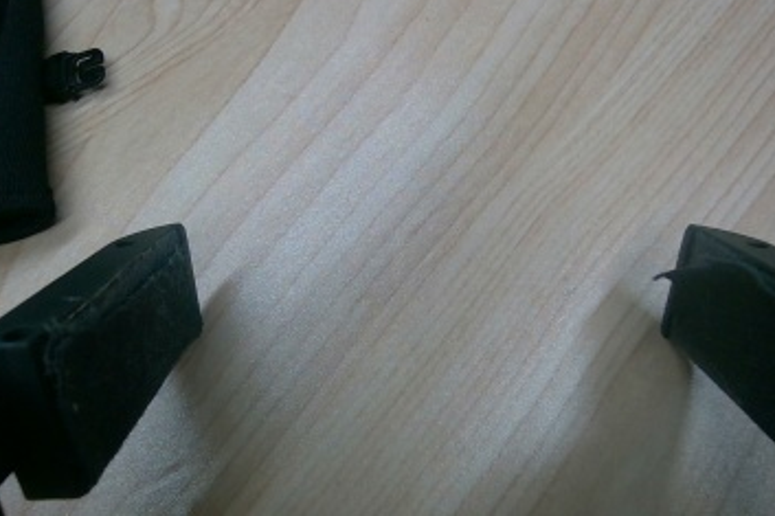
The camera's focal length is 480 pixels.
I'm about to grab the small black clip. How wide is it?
1.4 centimetres.
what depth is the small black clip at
11.5 centimetres.
